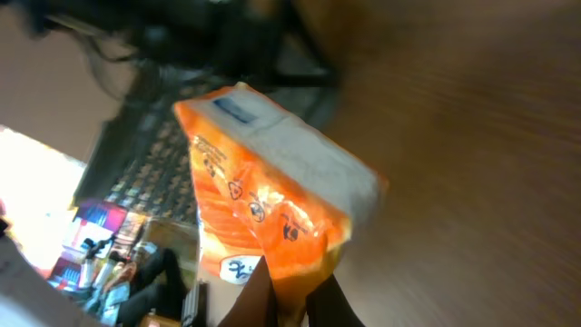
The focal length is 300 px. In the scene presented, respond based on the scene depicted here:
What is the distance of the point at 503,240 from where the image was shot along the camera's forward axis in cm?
19.3

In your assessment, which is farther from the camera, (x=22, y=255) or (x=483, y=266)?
(x=22, y=255)

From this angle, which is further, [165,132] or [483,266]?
[165,132]

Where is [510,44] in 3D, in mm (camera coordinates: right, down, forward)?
(202, -108, 265)

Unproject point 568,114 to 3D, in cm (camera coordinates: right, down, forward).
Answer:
(18.9, -3.2, 19.7)

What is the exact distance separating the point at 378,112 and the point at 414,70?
0.219 ft

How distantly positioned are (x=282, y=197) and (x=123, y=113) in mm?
400

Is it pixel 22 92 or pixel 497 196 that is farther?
pixel 22 92

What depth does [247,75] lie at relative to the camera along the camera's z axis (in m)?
0.218

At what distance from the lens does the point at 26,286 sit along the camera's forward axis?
30.0 cm

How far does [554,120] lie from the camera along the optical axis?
20.3 centimetres

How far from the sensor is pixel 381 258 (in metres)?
0.269

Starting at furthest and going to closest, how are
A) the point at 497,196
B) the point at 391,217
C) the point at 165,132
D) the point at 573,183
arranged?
1. the point at 165,132
2. the point at 391,217
3. the point at 497,196
4. the point at 573,183

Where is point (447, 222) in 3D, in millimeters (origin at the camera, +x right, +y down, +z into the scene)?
(126, 48, 233)

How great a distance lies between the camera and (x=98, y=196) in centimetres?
45.1

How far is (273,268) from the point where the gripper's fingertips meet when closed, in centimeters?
2.2

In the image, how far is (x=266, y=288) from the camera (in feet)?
0.235

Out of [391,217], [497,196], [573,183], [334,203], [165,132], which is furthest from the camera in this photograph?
[165,132]

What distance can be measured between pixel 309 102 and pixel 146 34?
11.74 inches

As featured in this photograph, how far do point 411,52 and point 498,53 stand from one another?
137 mm

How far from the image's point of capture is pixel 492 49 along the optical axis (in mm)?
280

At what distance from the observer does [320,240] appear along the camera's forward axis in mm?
67

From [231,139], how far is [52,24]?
0.614 ft

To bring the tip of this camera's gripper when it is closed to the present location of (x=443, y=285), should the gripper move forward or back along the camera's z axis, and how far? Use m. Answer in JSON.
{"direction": "forward", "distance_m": 0.117}

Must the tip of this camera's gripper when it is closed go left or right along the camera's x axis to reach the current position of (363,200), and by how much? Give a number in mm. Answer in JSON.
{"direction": "right", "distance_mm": 20}

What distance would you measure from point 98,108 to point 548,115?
809mm

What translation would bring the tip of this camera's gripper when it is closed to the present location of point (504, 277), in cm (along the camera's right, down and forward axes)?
(13.5, 3.7, 8.8)
